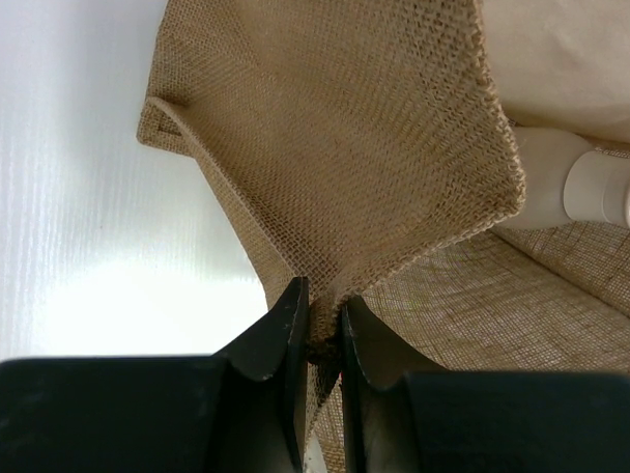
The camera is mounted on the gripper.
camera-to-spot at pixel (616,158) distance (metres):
0.243
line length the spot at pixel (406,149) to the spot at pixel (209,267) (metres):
0.226
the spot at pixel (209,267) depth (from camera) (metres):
0.317
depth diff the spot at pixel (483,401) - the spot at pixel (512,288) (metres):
-0.250
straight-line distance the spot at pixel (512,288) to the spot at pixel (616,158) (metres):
0.104
